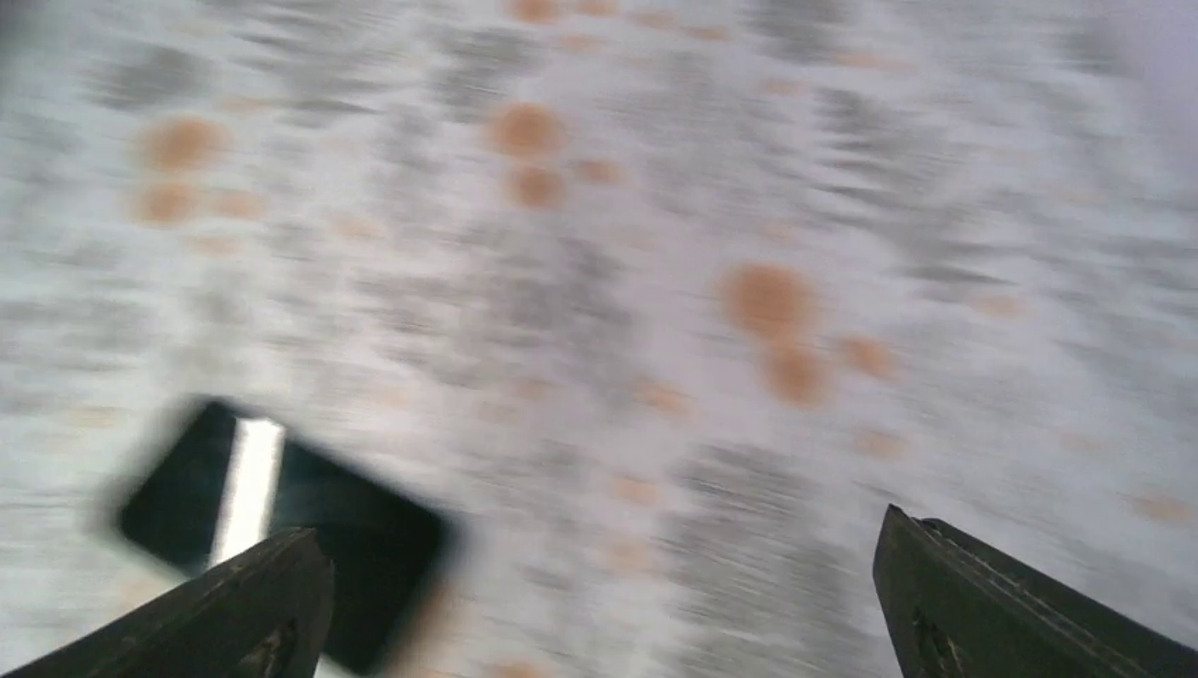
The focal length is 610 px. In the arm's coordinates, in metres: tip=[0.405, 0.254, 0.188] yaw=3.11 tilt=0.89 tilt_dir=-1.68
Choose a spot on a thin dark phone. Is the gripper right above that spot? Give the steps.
Thin dark phone: at (384, 540)
Spot straight below the gripper: (580, 604)
Gap right in the image ≈ -0.084 m
Gap up in the image ≈ 0.024 m
Image right, in the arm's axes = (cos(yaw), sin(yaw)) = (cos(3.11), sin(3.11)) = (-1.000, 0.032)
Image up, in the arm's axes = (-sin(yaw), cos(yaw)) = (-0.032, -1.000)
Move = gap right × image right + gap up × image up = -0.084 × (-1.000, 0.032) + 0.024 × (-0.032, -1.000) = (0.083, -0.027) m
Target = tip + move = (0.405, 0.254) + (0.083, -0.027) = (0.488, 0.227) m
Distance to move = √(0.083² + (-0.027)²) = 0.087 m
Lined up (within 0.02 m)? 0.087 ≥ 0.02, so no
